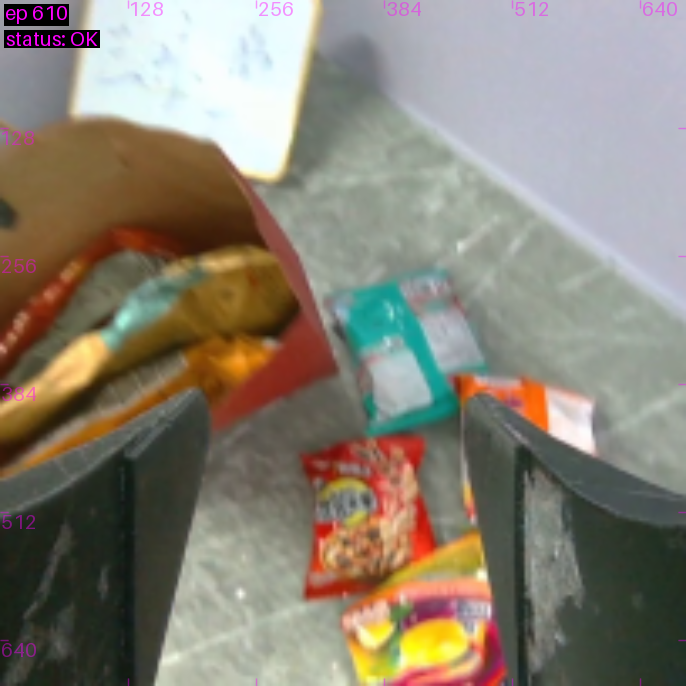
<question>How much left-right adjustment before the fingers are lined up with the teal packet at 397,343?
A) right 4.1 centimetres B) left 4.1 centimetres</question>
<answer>A) right 4.1 centimetres</answer>
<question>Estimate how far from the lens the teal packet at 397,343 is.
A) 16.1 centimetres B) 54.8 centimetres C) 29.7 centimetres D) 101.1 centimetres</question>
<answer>B) 54.8 centimetres</answer>
